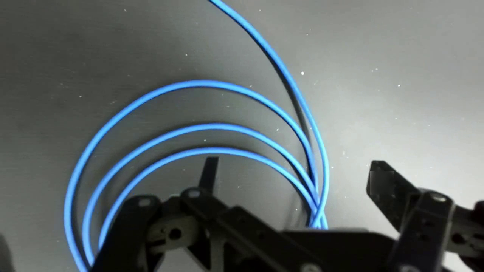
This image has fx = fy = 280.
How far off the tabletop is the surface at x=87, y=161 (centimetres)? 0.0 cm
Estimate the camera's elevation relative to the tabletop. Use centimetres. 27.2 cm
